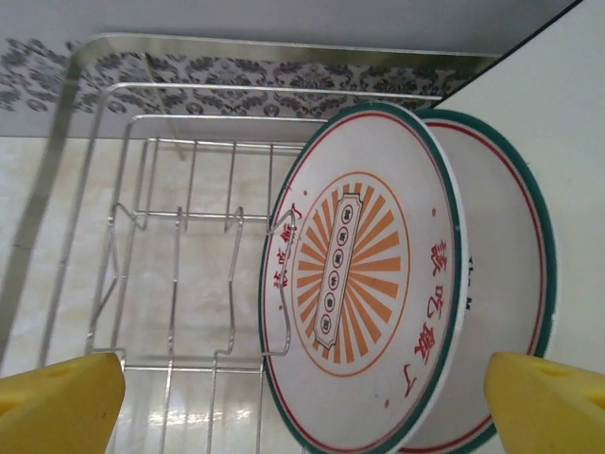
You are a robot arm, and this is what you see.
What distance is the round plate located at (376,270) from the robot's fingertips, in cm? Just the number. 9.6
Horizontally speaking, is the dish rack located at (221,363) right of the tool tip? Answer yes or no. No
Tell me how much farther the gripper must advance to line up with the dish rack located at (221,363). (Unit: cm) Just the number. 13.5
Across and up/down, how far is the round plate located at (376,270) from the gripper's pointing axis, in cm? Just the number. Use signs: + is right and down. [3.6, 2.3]
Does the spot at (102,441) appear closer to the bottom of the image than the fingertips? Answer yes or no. Yes
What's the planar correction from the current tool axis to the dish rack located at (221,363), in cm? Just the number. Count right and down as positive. [-6.0, 13.4]
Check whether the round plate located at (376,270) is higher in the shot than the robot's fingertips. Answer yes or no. Yes
